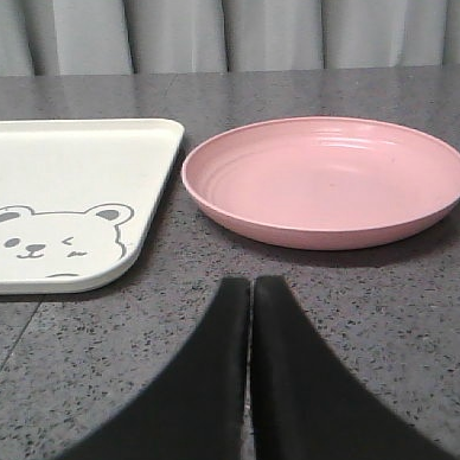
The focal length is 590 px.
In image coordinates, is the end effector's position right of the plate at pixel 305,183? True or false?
false
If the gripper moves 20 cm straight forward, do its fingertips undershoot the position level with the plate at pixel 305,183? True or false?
true
